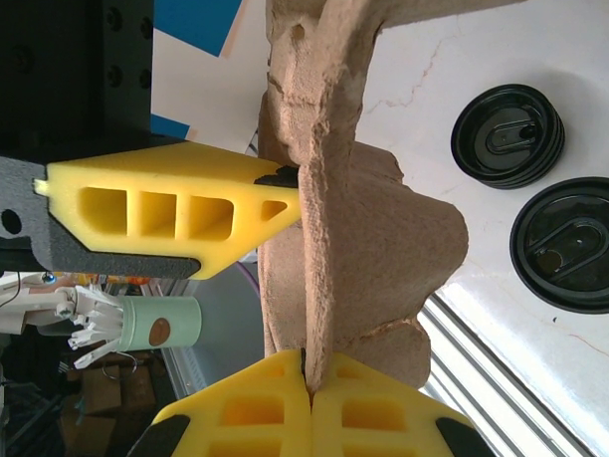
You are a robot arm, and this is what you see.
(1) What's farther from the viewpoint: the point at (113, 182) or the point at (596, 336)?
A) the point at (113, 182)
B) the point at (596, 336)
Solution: B
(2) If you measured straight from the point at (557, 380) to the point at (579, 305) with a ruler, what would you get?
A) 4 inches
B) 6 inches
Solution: B
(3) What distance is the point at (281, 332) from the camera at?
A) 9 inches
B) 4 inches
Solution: B
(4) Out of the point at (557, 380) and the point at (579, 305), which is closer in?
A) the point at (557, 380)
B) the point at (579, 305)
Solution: B
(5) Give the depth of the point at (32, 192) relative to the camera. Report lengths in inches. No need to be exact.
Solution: 3 inches
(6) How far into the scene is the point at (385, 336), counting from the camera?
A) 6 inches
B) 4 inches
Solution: B
